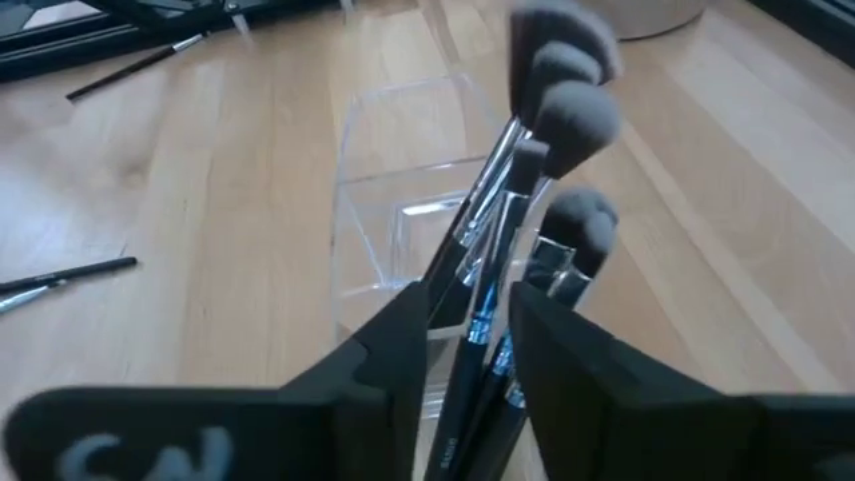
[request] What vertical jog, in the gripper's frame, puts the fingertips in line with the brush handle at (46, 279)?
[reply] 73 millimetres down.
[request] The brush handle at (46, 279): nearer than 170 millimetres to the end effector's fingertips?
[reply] No.
